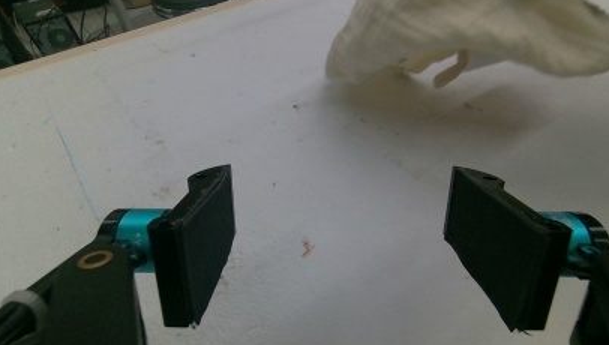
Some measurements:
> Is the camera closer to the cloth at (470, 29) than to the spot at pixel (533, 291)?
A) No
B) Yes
A
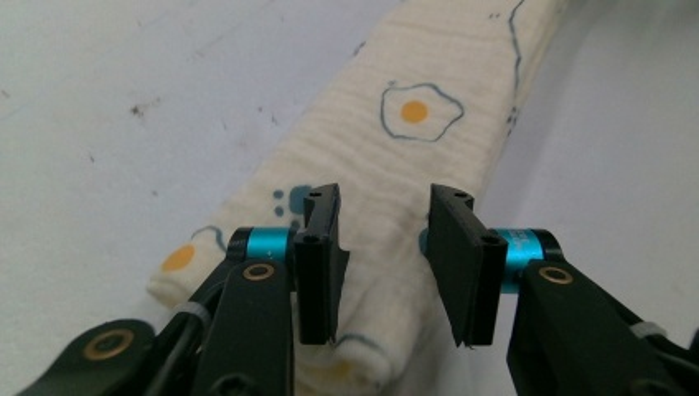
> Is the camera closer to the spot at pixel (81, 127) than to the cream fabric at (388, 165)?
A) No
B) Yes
A
